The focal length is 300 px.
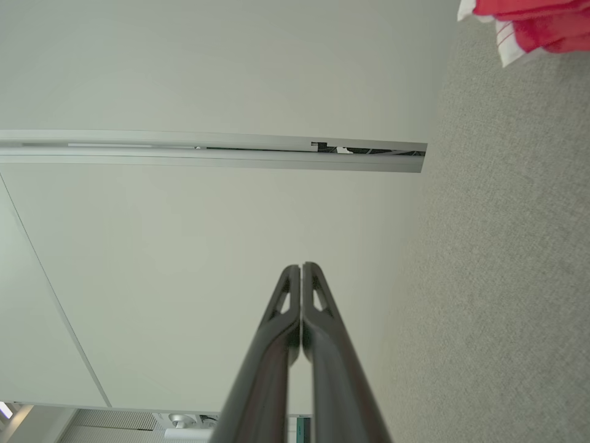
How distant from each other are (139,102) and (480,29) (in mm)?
517

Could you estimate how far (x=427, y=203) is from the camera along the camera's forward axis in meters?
0.36

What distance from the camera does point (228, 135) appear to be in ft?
1.87

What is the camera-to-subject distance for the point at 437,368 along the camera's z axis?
0.28m

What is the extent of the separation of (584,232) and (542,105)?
0.09 meters

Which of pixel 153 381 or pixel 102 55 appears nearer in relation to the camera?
pixel 102 55

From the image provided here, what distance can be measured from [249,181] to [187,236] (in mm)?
175

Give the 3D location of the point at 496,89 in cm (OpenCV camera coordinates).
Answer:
(15.5, -10.1, 23.5)

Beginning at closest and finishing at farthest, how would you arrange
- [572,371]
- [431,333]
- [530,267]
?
[572,371] < [530,267] < [431,333]

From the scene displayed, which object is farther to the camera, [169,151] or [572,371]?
[169,151]

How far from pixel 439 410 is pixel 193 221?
522mm

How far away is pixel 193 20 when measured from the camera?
49.8 cm

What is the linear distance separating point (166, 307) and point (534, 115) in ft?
2.38

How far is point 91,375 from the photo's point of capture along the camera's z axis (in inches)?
31.14

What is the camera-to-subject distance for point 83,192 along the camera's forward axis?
0.59 metres

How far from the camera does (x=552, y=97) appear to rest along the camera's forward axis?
178 millimetres

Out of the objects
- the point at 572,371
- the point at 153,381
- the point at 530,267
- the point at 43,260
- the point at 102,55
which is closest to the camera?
the point at 572,371

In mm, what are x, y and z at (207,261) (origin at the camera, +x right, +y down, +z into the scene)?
(-190, 85, 647)

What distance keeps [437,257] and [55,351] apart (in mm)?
941

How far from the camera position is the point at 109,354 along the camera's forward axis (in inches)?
29.73

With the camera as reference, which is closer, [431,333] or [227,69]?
[431,333]

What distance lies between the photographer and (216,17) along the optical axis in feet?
1.63

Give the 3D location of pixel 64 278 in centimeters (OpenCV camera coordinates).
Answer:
(-51.6, 12.6, 66.2)
